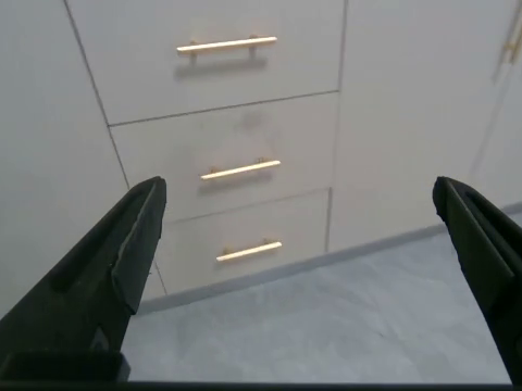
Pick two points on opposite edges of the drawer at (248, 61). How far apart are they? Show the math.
True size ~ 42.7 cm
Opposite edges: (88, 61), (338, 61)
Size in the image = 338 - 88 = 250 px
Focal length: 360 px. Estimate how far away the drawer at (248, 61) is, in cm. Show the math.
Depth = focal length * true size / size in the image = 360 * 42.7 / 250 = 61.5 cm
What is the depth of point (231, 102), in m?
0.64
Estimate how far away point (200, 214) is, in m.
0.77
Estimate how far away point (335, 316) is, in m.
0.85
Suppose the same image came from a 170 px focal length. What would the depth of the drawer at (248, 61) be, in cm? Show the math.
Depth = focal length * true size / size in the image = 170 * 42.7 / 250 = 29.0 cm
